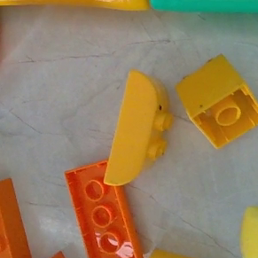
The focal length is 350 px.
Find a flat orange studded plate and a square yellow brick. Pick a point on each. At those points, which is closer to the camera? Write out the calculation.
Flat orange studded plate: pixel (104, 216), depth: about 21.2 cm
Square yellow brick: pixel (221, 101), depth: about 17.7 cm
Depths: 17.7 < 21.2
Closer to the camera: square yellow brick
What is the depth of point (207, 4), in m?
0.169
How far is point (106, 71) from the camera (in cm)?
22.5
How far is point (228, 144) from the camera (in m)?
0.196
